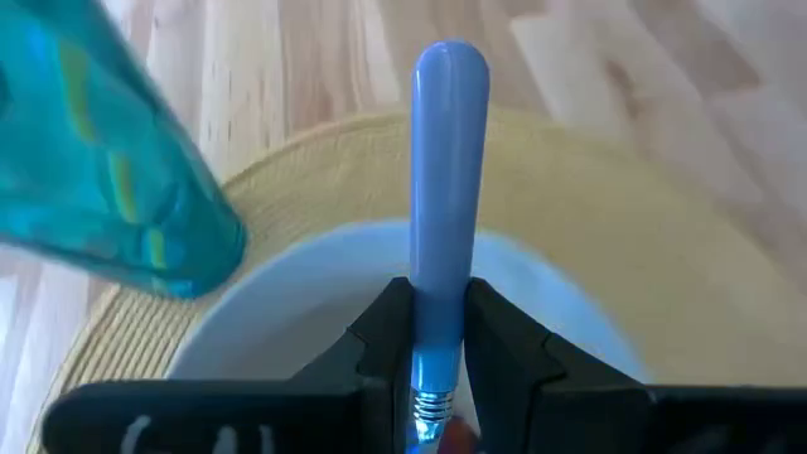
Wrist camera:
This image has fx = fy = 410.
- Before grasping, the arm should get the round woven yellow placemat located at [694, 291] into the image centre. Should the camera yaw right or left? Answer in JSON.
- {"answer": "right"}
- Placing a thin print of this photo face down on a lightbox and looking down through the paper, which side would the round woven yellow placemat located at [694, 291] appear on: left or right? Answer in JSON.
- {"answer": "left"}
